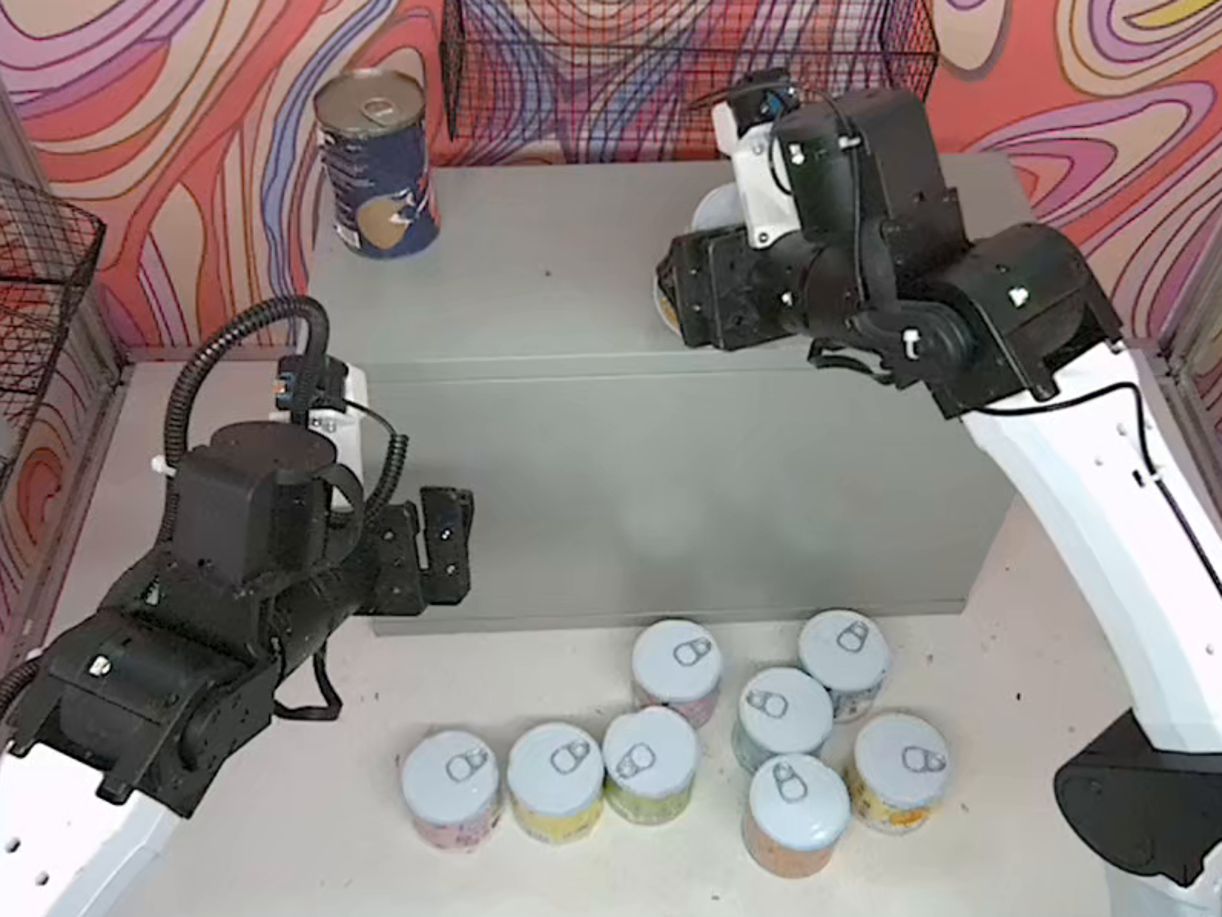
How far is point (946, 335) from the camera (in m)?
0.48
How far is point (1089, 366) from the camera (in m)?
0.49
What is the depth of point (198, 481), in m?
0.48
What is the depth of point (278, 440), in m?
0.52
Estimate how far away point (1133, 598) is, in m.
0.49
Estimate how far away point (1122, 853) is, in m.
0.55
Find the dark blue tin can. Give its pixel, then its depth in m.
(372, 122), 0.734 m
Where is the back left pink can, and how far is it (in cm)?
(677, 664), 92.9 cm
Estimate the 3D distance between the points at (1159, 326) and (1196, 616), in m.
0.91
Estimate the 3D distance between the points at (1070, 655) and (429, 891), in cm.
59.0
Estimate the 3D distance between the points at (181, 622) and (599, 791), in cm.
44.6
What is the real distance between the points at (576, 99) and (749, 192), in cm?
47.4
